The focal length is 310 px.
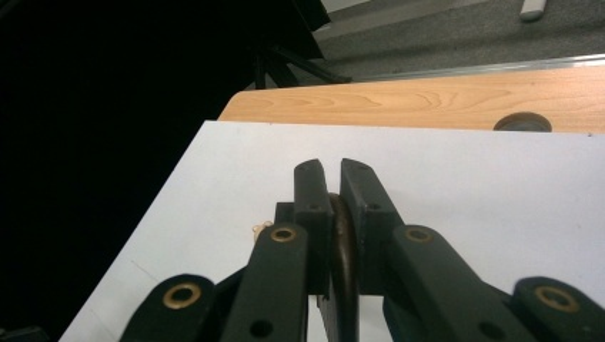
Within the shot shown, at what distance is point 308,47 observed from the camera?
1.501 meters

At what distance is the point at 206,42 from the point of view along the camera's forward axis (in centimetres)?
126.1

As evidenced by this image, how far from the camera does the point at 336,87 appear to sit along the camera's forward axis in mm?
516

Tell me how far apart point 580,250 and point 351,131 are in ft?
0.845

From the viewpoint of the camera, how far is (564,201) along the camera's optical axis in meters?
0.249

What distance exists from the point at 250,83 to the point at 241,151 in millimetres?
1050

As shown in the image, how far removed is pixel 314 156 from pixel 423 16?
1442 millimetres

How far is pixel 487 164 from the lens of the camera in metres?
0.297

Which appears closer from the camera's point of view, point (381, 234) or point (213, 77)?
point (381, 234)

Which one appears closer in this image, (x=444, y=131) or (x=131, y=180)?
(x=444, y=131)

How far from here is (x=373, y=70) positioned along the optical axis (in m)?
1.495

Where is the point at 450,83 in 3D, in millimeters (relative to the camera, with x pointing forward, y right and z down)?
(396, 190, -112)

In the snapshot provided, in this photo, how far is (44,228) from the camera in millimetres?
918

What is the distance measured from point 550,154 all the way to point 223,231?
387 mm

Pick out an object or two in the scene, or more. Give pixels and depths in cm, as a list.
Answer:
- dark round knob (522, 123): 32.1 cm

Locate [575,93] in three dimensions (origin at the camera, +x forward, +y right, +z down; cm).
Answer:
(30.9, 27.5, -7.8)

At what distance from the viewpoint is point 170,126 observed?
117.7cm

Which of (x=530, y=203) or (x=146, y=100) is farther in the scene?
(x=146, y=100)
